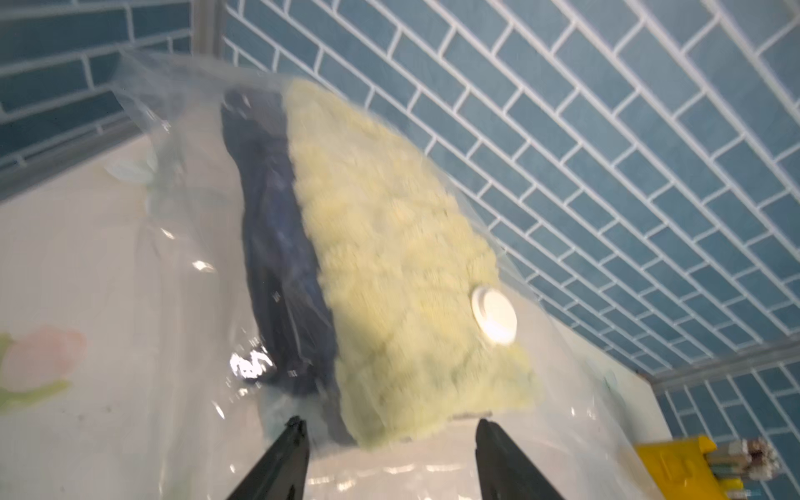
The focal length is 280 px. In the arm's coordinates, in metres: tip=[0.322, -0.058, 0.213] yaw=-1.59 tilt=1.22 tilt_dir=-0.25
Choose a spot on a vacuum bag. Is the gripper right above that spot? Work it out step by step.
Vacuum bag: pixel (326, 271)
Going straight down, the gripper lands at: (260, 479)
Offset right in the picture ≈ -0.017 m (measured in the arm's xy plane; from this camera angle, the point appears right of the landing spot)
Offset up in the picture ≈ 0.090 m
Picture right, in the arm's axes = (cos(yaw), sin(yaw)) = (cos(-1.59), sin(-1.59)) = (-0.019, -1.000)
Picture up, in the arm's axes = (-sin(yaw), cos(yaw)) = (1.000, -0.019)
Move = offset right × picture right + offset up × picture up = -0.017 × (-0.019, -1.000) + 0.090 × (1.000, -0.019) = (0.090, 0.015) m
New position = tip + move = (0.322, -0.058) + (0.090, 0.015) = (0.412, -0.043) m
Length of the move = √(0.090² + 0.015²) = 0.091 m
Lined up (within 0.02 m)? 0.091 ≥ 0.02, so no
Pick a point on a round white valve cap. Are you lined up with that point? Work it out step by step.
Round white valve cap: pixel (493, 309)
Going straight down, the gripper lands at: (260, 479)
Offset right in the picture ≈ 0.129 m
Offset up in the picture ≈ 0.104 m
Picture right, in the arm's axes = (cos(yaw), sin(yaw)) = (cos(-1.59), sin(-1.59)) = (-0.019, -1.000)
Picture up, in the arm's axes = (-sin(yaw), cos(yaw)) = (1.000, -0.019)
Move = offset right × picture right + offset up × picture up = 0.129 × (-0.019, -1.000) + 0.104 × (1.000, -0.019) = (0.102, -0.131) m
New position = tip + move = (0.322, -0.058) + (0.102, -0.131) = (0.424, -0.189) m
Length of the move = √(0.102² + (-0.131)²) = 0.166 m
Lined up (within 0.02 m)? 0.166 ≥ 0.02, so no
